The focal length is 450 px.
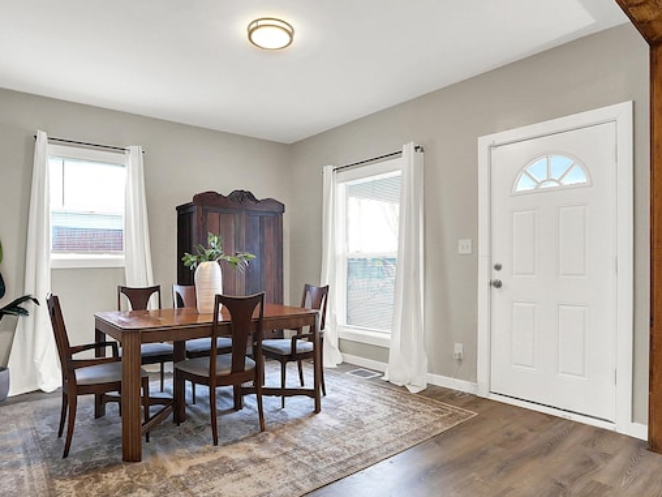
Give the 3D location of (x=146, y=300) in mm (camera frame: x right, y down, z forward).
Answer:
(-1582, 447, 3841)

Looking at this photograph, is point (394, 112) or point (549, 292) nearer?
point (549, 292)

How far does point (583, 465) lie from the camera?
244 cm

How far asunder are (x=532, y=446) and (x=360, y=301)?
2502 mm

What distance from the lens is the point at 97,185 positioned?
14.4 feet

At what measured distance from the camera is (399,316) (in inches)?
163

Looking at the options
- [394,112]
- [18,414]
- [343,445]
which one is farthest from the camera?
[394,112]

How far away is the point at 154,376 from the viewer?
427cm

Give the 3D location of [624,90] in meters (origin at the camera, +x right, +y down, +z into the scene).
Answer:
(1.88, -1.01, 2.93)

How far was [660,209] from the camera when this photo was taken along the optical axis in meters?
2.57

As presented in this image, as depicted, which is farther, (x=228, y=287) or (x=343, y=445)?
(x=228, y=287)

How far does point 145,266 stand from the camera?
4.41 m

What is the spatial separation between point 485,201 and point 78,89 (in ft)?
11.8

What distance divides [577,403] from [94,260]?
4269 mm

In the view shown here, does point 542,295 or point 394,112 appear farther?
point 394,112

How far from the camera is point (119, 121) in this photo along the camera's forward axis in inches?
178

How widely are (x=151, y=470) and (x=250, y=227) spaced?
289 cm

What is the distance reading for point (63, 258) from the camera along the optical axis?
417 centimetres

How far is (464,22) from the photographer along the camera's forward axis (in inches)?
114

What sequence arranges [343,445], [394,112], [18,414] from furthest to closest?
[394,112] → [18,414] → [343,445]

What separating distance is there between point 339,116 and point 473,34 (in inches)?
76.2

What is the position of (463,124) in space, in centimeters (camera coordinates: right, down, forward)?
(112, -104, 384)

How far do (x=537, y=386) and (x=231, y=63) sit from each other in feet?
11.0
